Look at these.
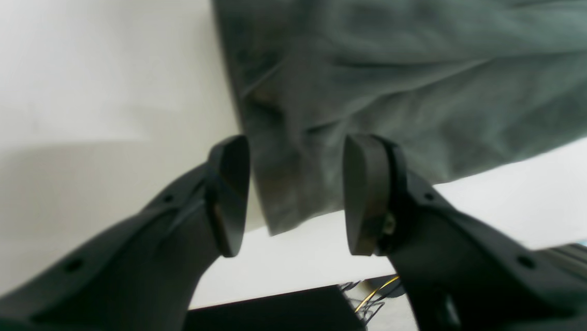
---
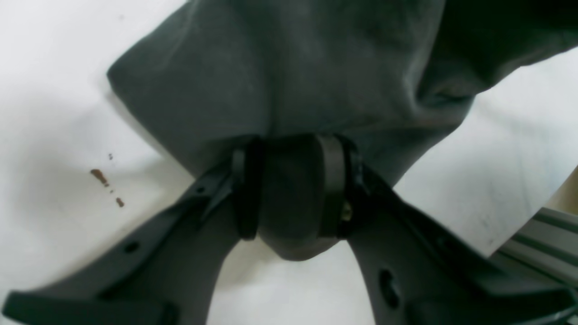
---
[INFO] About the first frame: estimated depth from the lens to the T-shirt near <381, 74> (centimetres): 14.2
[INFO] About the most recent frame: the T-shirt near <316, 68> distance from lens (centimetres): 11.4
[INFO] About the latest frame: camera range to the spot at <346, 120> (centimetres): 12.0
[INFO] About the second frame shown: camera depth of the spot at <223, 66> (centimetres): 10.8
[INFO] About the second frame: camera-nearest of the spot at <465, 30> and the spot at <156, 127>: spot at <156, 127>
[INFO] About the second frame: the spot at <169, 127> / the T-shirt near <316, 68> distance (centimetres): 7.1
